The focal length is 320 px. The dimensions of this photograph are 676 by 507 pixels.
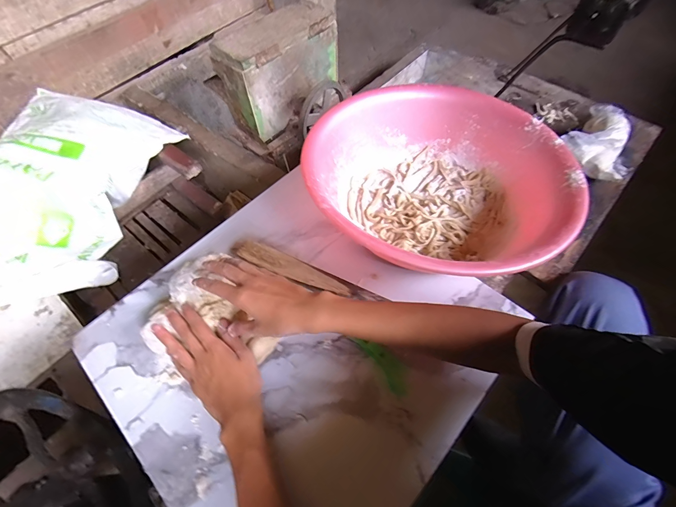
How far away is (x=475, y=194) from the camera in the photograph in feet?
1.972

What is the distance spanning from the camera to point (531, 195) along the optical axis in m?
0.541

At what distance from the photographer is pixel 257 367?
43.5 cm

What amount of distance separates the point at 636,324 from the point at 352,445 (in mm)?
425

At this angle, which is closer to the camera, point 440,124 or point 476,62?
point 440,124

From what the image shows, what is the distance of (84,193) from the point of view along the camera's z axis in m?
0.768

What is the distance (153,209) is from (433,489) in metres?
1.156

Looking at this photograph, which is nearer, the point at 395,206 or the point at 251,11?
the point at 395,206

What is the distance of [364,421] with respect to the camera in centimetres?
41.0

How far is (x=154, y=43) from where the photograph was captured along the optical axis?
130.5cm

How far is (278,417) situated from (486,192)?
1.727 ft

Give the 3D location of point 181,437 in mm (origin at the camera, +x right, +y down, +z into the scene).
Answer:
(-199, 234, 407)

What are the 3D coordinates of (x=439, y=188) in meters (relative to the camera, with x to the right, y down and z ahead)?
(0.194, -0.124, 0.612)

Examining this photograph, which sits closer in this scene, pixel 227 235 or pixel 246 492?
pixel 246 492

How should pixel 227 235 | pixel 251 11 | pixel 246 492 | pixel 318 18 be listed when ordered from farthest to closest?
pixel 251 11
pixel 318 18
pixel 227 235
pixel 246 492

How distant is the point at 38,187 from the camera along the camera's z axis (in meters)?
0.727

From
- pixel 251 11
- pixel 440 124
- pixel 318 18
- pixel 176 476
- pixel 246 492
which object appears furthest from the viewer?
pixel 251 11

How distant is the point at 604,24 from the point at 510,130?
0.590 ft

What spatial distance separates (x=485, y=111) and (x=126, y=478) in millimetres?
861

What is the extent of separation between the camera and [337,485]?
377 mm

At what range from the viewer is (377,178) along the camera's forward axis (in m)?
0.629

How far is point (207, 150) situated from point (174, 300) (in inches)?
28.73

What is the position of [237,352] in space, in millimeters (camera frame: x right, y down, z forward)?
(-133, 132, 424)
